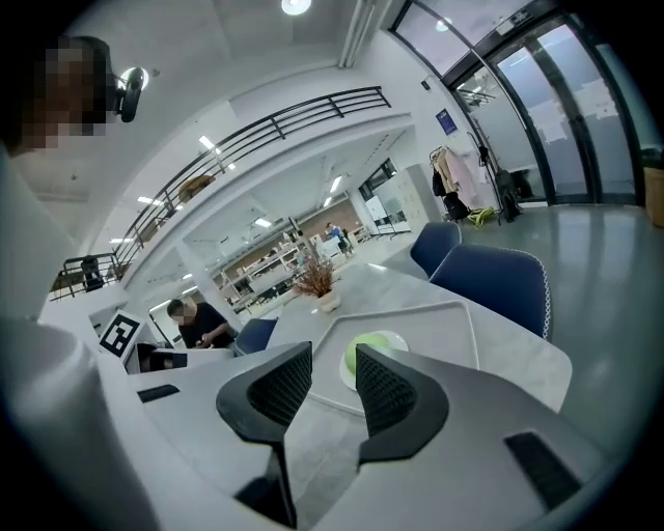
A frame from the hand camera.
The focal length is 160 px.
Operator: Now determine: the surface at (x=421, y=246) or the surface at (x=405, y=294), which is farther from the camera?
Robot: the surface at (x=421, y=246)
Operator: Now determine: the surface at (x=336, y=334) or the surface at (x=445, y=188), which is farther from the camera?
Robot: the surface at (x=445, y=188)
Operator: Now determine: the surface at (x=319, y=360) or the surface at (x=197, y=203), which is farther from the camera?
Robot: the surface at (x=197, y=203)
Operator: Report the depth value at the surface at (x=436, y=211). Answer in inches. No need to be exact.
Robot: 130 inches
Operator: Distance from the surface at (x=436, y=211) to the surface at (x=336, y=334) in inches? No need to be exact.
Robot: 159 inches
